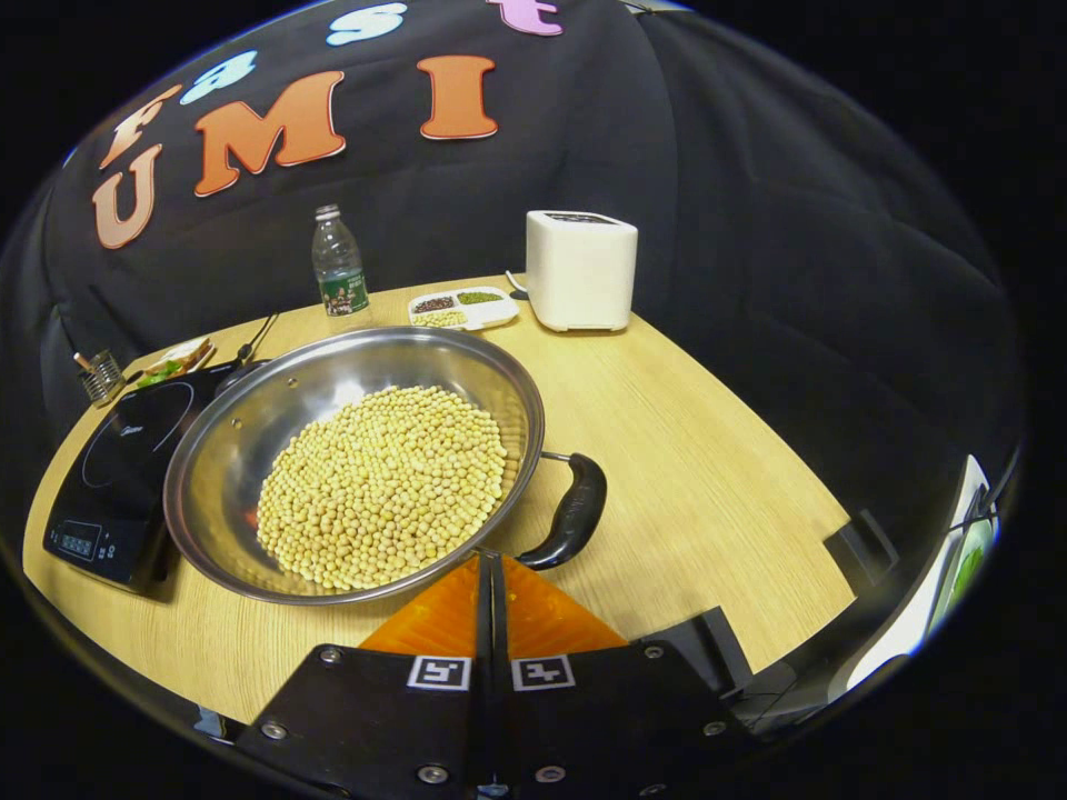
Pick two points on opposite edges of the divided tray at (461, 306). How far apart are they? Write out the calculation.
Real size ≈ 15.9 cm
Edges: (409, 315), (516, 304)
Size in pixels = √((516 - 409)² + (315 - 304)²) = 108 px
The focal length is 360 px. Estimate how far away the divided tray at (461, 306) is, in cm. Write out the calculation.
Depth = focal length × real size / size in pixels = 360 × 15.9 / 108 = 53.0 cm
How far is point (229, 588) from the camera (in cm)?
11.8
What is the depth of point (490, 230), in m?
0.710
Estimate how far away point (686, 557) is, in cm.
18.7
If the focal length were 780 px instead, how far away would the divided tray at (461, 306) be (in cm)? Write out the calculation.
Depth = focal length × real size / size in pixels = 780 × 15.9 / 108 = 114.8 cm
